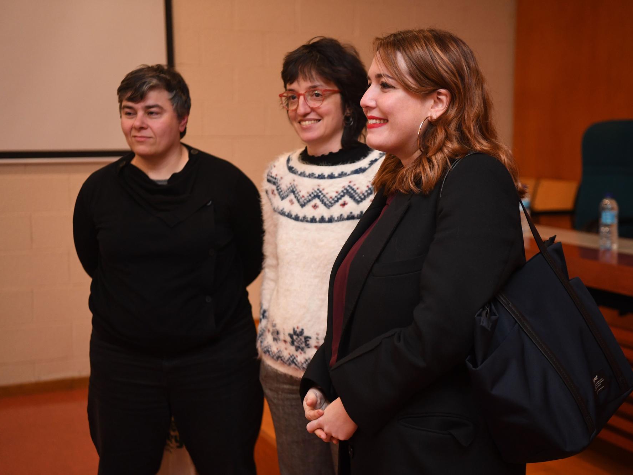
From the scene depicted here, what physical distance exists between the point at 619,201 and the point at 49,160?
3.45 metres

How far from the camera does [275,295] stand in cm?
175

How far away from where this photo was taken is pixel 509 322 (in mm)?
1016

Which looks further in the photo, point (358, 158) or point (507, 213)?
point (358, 158)

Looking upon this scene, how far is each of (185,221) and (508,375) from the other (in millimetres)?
1054

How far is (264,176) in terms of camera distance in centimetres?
192

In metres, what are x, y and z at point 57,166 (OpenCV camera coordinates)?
(-1.46, -0.40, 3.59)

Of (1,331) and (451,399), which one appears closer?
(451,399)

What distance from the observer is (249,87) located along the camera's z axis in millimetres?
4108

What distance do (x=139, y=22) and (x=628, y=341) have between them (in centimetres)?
303

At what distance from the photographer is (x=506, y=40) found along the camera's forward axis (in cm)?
506

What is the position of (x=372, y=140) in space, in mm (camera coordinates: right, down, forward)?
(105, -182, 1185)

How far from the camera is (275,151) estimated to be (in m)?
4.26

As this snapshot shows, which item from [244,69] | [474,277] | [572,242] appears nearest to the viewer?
[474,277]

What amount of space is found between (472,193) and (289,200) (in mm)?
758

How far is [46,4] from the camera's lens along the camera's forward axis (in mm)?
3444

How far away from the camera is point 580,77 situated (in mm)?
5123

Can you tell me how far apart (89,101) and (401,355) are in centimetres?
308

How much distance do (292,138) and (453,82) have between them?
327cm

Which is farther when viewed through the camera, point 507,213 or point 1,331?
point 1,331

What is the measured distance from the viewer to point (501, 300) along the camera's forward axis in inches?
40.6

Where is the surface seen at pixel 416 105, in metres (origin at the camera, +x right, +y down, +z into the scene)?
(0.18, -0.24, 1.15)

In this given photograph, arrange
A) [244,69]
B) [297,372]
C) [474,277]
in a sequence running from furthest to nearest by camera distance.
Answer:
[244,69]
[297,372]
[474,277]
